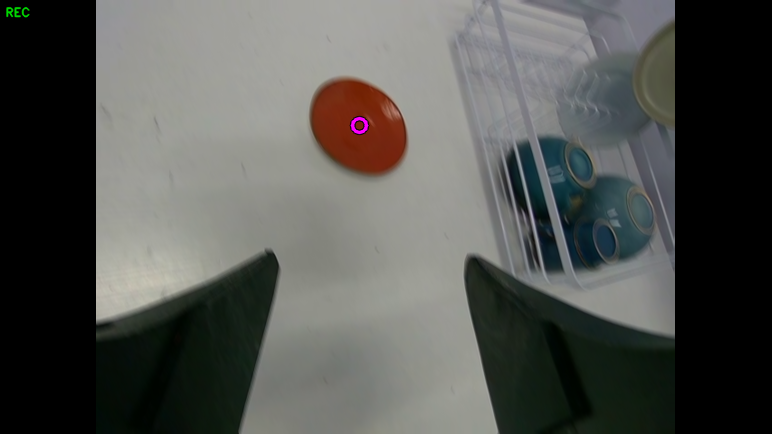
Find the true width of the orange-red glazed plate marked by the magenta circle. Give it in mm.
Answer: approximately 120mm
